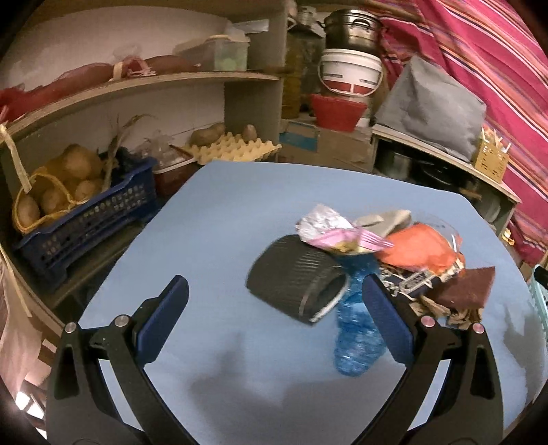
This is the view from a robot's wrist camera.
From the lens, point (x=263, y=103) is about 70.6 cm away.
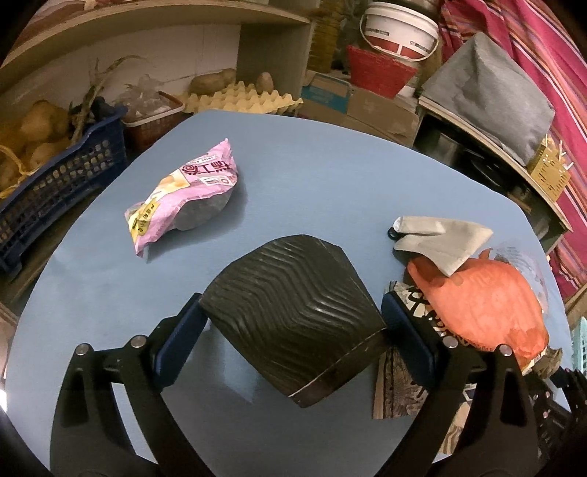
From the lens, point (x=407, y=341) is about 7.9 cm away.
